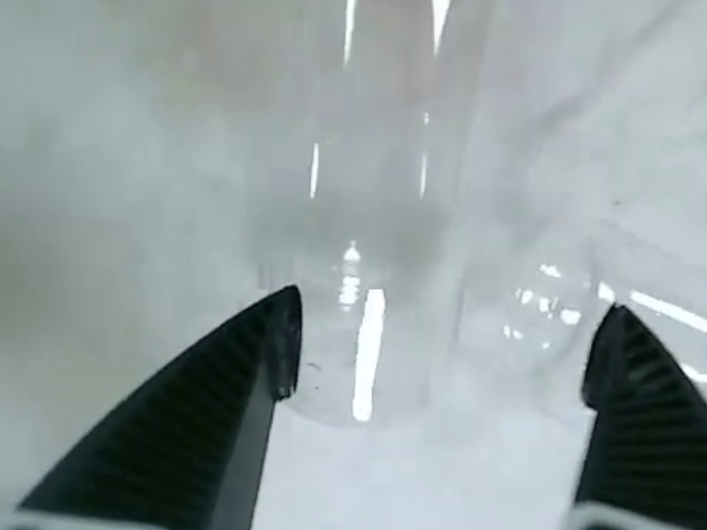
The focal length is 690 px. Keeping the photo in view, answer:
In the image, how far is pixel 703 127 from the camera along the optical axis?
15.6 centimetres

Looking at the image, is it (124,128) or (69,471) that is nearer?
(69,471)

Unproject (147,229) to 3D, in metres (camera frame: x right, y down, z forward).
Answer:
(-0.050, -0.009, 0.165)

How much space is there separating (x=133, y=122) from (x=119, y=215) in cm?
2.3

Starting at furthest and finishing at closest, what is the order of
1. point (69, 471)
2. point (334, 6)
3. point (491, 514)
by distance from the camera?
point (491, 514) > point (334, 6) > point (69, 471)

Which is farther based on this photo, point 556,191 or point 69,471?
point 556,191

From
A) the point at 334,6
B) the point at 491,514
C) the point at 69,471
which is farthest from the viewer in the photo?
the point at 491,514

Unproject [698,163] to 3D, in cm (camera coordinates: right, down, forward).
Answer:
(8.0, -2.4, 15.9)

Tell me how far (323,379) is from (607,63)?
0.104 m

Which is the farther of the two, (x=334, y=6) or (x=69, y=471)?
(x=334, y=6)

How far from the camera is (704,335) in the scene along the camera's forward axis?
175 mm

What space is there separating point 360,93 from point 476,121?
0.027 metres

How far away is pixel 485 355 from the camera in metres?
0.178

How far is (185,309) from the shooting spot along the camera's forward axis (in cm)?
17.3

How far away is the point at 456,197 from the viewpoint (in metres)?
0.162

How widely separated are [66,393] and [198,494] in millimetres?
110

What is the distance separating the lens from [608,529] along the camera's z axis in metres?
0.079

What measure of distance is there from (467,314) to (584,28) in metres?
0.072

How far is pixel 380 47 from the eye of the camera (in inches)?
5.87

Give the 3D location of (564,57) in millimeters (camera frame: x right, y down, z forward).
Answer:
(47, -46, 150)

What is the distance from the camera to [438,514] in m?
0.198

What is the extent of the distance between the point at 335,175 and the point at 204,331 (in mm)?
53

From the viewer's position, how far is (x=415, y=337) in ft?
0.579
